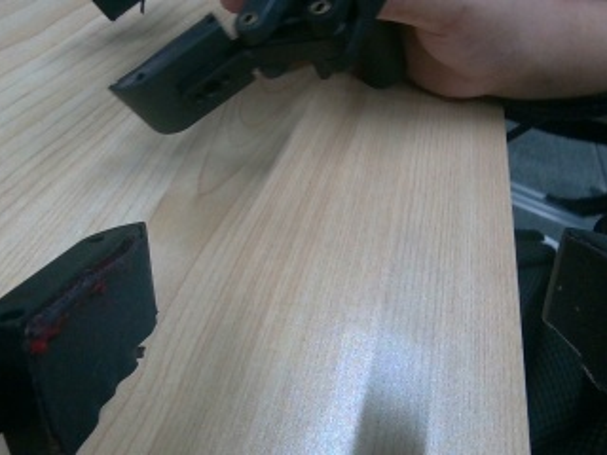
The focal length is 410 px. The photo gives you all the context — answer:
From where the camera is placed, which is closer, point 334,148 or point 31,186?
point 31,186

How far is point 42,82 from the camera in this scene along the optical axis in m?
0.179

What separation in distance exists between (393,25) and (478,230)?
0.354 feet

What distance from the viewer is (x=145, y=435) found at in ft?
0.346

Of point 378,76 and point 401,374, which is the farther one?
point 378,76

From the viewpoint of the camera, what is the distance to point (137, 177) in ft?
0.518

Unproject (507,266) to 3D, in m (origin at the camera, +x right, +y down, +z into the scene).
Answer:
(0.084, 0.016, 0.167)

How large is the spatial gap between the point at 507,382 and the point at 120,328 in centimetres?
12.1

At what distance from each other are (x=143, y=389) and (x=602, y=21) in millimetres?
252

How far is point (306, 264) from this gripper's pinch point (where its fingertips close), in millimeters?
37

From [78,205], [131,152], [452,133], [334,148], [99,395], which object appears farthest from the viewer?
[452,133]

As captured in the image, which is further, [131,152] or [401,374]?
[131,152]

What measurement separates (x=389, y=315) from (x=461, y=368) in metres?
0.029

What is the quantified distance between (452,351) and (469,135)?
0.131 meters

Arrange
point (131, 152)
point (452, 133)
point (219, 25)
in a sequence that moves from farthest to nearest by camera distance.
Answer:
point (452, 133) → point (131, 152) → point (219, 25)

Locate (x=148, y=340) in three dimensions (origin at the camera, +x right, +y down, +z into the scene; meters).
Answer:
(-0.045, 0.033, 0.120)

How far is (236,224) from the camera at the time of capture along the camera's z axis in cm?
15.3

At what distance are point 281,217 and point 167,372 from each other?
2.73 inches

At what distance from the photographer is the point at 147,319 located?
8.4 centimetres

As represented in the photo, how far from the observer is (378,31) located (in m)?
0.199

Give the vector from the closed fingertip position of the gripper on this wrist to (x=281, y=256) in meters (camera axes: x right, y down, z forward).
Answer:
(-0.020, 0.003, 0.035)

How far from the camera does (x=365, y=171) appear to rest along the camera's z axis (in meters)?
0.186

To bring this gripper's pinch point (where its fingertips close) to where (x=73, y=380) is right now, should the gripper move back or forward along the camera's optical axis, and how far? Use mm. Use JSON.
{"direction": "back", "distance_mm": 50}

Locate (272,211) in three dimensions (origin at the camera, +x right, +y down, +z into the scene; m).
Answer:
(-0.012, -0.006, 0.160)

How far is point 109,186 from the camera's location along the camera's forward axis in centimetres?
15.2

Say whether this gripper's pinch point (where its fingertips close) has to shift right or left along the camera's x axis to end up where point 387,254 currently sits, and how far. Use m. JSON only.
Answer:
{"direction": "right", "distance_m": 0.021}

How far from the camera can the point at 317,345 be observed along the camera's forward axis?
0.130 meters
